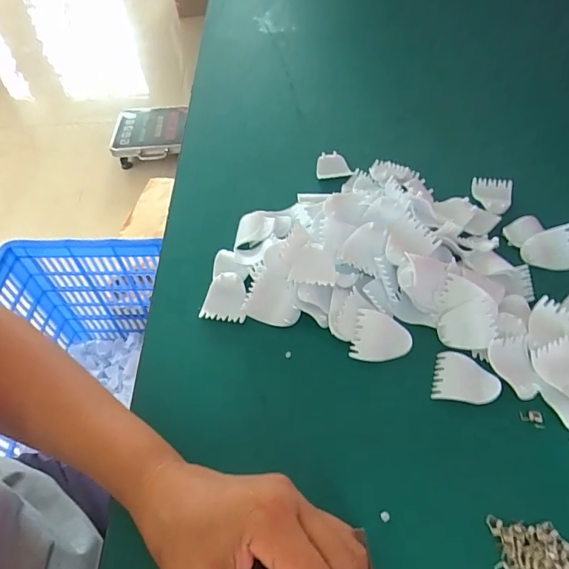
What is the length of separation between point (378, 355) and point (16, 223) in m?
1.89

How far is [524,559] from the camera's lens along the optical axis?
26.1cm

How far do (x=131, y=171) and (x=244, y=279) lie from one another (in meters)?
1.36

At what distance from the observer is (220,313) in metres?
0.38

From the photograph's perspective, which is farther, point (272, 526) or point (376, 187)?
point (376, 187)

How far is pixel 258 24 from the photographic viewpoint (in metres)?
0.79

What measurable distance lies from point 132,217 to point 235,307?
46.46 inches

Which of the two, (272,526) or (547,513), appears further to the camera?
(547,513)

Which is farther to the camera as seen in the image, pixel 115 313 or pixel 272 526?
pixel 115 313

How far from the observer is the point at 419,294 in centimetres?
35.7

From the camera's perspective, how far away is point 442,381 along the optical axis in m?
0.33

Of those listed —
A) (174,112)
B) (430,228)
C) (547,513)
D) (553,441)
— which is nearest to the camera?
(547,513)

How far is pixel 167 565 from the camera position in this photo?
0.23 metres

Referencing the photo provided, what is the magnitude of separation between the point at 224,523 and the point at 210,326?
181mm

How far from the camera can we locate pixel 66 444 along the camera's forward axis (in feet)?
0.88

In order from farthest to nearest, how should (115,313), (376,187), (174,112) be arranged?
1. (174,112)
2. (115,313)
3. (376,187)

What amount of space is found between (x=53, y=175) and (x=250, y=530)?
168.3cm

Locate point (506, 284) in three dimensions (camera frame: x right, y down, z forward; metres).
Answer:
(0.196, 0.000, 0.382)

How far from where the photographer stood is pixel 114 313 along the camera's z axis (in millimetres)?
1077

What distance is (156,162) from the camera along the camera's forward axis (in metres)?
1.57

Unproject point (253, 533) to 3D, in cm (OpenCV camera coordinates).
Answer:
(-1.5, 12.1, 21.1)

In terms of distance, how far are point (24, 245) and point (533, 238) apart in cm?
88.8

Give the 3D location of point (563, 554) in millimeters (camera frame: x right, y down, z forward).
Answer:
(170, 164, 263)
